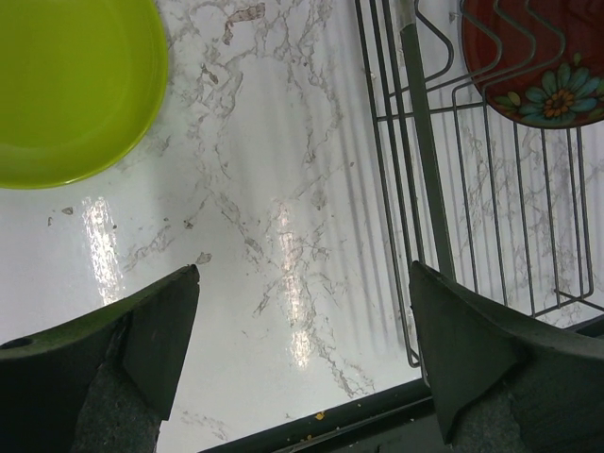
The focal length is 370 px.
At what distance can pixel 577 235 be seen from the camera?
36.7 centimetres

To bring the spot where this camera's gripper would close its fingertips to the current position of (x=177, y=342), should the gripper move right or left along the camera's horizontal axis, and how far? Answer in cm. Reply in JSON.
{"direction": "left", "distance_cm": 4.2}

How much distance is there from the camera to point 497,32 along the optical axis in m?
0.260

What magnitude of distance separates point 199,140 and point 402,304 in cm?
20.2

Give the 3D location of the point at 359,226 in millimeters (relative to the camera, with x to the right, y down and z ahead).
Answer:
(40, -2, 288)

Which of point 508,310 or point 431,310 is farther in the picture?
point 431,310

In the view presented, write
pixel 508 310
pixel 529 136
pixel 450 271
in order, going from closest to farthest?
1. pixel 508 310
2. pixel 450 271
3. pixel 529 136

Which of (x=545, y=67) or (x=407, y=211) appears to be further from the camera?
(x=407, y=211)

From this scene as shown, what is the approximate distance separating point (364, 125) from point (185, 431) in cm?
25.8

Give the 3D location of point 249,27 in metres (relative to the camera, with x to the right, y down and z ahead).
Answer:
(-0.039, -0.135, 0.247)

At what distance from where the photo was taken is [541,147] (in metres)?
0.342

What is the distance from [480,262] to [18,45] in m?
0.366

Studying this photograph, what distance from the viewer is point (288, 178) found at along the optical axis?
0.266 metres

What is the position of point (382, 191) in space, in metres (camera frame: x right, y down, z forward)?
(0.059, -0.029, 0.291)

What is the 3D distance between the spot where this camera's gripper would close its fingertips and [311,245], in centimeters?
12.7

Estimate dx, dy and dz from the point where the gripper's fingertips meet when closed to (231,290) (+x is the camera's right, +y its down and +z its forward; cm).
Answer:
(-5.1, 2.5, 11.1)

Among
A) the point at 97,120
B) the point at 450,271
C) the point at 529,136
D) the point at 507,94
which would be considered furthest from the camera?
the point at 529,136

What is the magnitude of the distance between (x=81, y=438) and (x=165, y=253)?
17.7 cm

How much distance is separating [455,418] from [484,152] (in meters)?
0.272

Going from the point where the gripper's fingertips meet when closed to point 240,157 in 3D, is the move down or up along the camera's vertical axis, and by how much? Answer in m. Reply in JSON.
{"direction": "up", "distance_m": 0.067}

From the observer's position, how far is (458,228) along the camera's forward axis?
319 mm

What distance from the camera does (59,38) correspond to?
0.688ft

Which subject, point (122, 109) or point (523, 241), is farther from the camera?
point (523, 241)

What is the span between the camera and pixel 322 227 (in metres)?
0.278

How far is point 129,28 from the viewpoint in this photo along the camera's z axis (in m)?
0.217

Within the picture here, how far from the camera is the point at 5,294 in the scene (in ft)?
0.708

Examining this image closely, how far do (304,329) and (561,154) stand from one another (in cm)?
29.5
